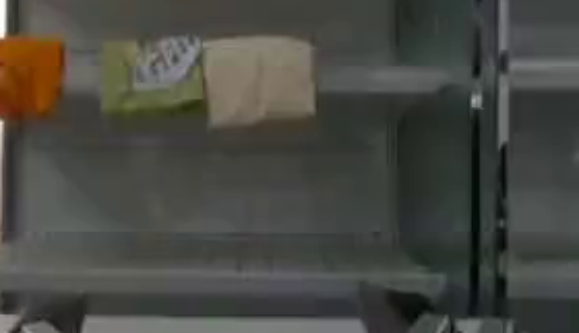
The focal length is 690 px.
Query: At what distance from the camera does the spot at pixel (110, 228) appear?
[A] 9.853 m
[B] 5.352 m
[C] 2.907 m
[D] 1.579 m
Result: [D]
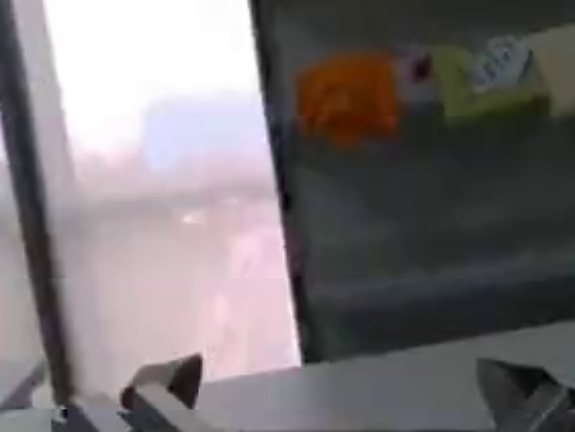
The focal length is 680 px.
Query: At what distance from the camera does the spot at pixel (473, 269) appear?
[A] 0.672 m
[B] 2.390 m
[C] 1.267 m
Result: [C]
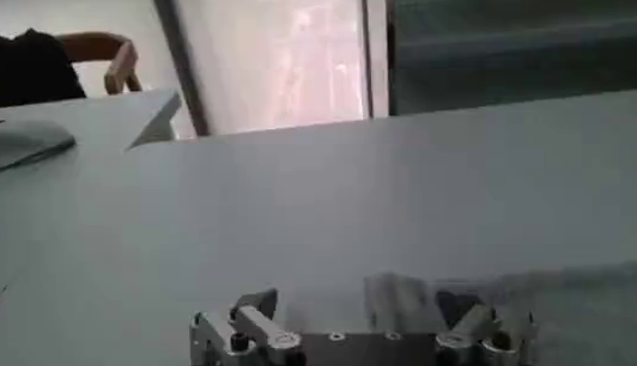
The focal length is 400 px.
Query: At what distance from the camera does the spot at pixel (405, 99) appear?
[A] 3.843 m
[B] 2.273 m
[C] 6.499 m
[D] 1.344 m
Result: [D]
